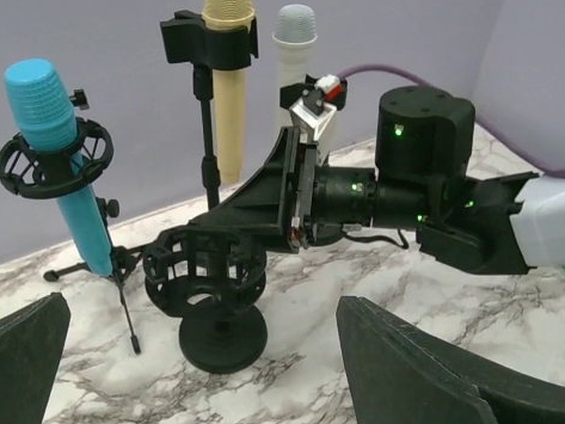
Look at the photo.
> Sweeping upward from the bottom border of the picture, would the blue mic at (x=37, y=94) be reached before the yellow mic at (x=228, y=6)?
Yes.
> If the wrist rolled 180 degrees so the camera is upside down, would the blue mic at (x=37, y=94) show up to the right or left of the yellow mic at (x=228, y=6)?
Right.
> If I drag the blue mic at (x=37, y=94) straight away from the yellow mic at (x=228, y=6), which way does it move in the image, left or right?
Left.
